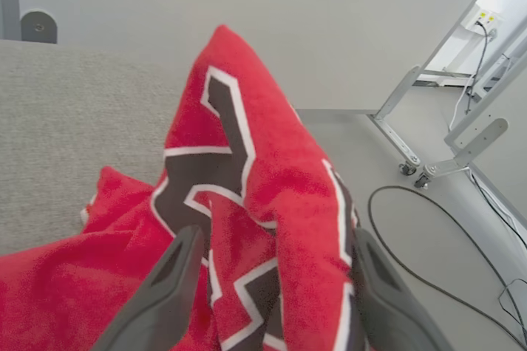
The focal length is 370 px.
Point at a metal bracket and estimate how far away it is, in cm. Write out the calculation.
Location: (437, 169)
Edge pixels: (416, 186), (507, 126)
Apparent size = sqrt((507 - 416)**2 + (186 - 126)**2) = 109 px
True size ~ 25.3 cm
Distance = focal length * true size / apparent size = 370 * 25.3 / 109 = 85.9 cm
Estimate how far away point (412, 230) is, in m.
0.820
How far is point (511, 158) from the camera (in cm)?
87.7
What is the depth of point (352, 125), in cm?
101.0
